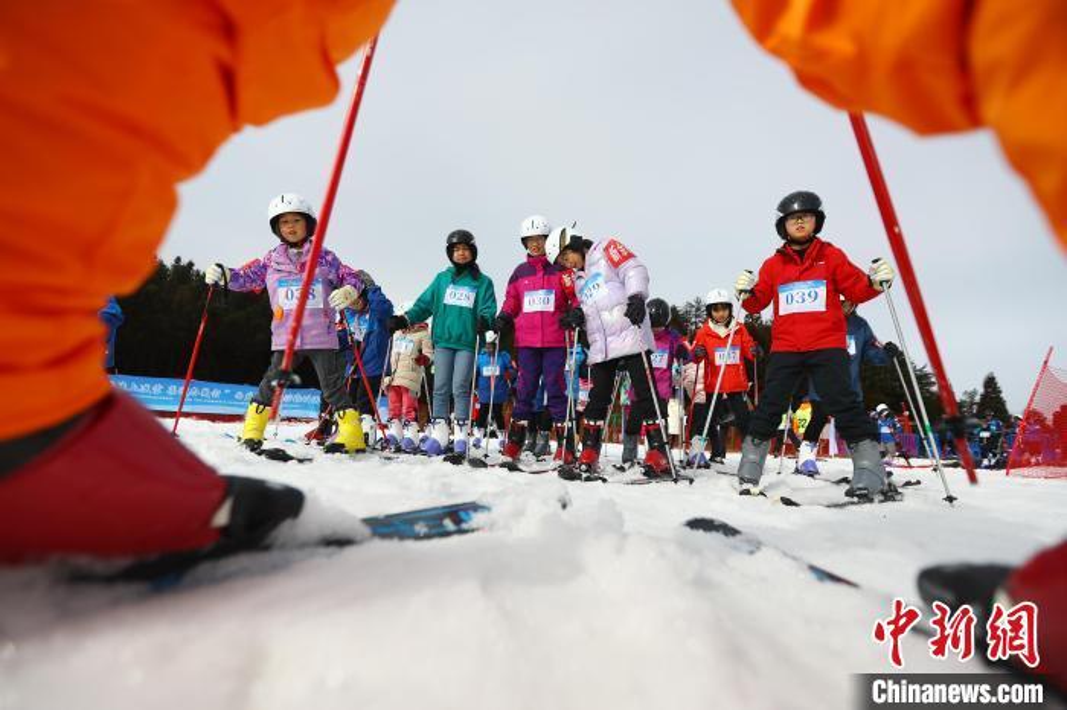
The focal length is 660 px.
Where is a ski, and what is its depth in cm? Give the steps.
Location: (375, 529)
Endpoints: (73, 578), (488, 511)
Span in the image = √((488 − 73)² + (578 − 511)²) = 420 px
Physical span ≈ 68.9 cm
Distance = focal length × physical span / span in the image = 660 × 68.9 / 420 = 108.3 cm
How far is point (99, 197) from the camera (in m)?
0.789
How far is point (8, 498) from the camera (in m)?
0.803
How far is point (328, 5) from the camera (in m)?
0.859
